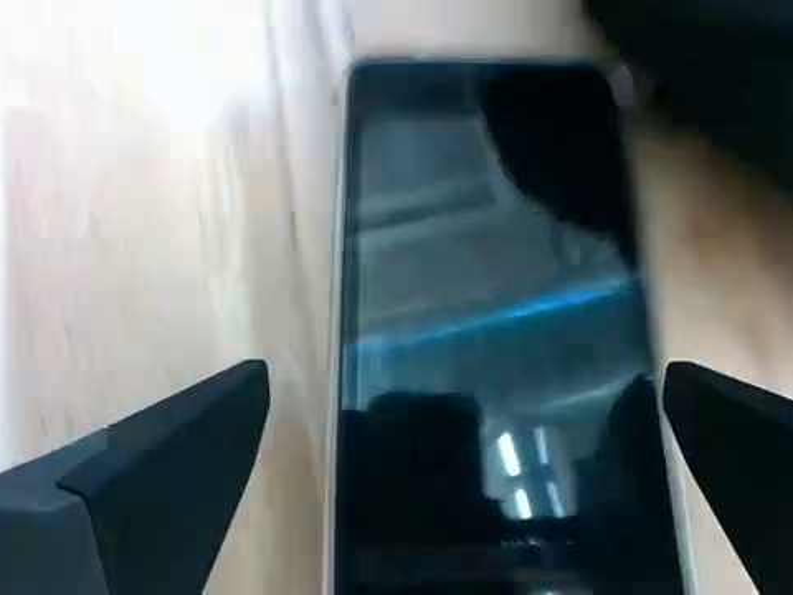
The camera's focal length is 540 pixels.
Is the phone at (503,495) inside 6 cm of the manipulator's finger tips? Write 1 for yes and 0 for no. 1
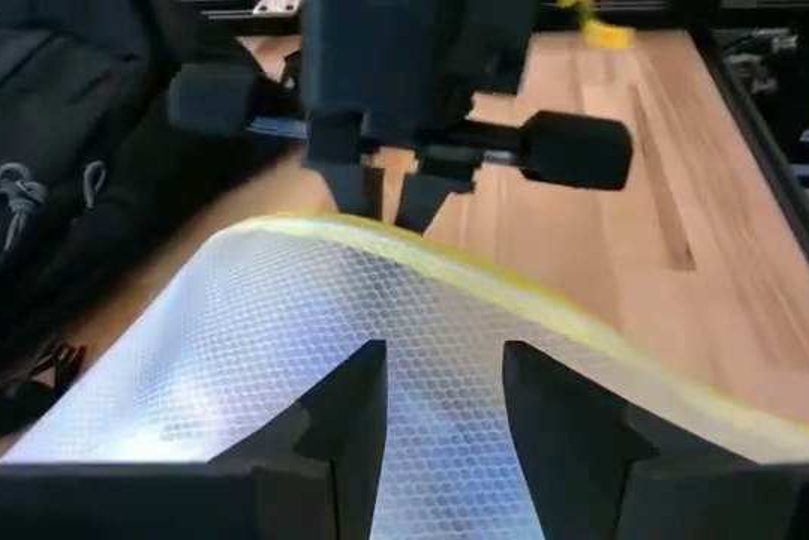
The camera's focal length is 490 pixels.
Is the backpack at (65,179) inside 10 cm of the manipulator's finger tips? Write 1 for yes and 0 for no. 0
